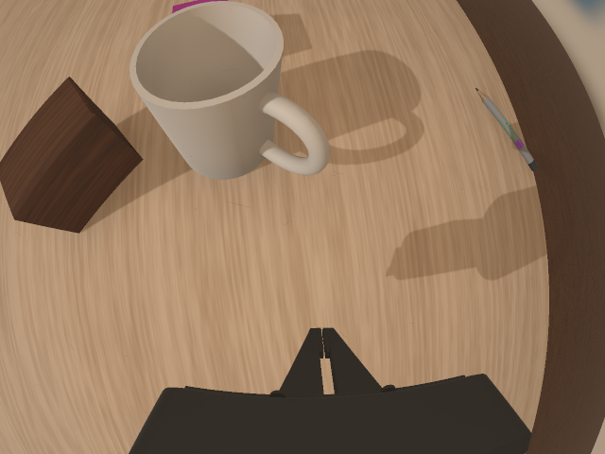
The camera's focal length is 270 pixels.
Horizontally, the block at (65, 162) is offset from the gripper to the left.
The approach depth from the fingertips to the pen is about 0.112 m.
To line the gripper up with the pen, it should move 0.203 m right and 0.128 m up.
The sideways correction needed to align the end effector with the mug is 0.061 m left.
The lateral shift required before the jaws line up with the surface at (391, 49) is 0.075 m right.
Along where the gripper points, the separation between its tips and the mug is 0.047 m.
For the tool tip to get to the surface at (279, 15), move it 0.029 m left, 0.223 m up and 0.120 m forward.
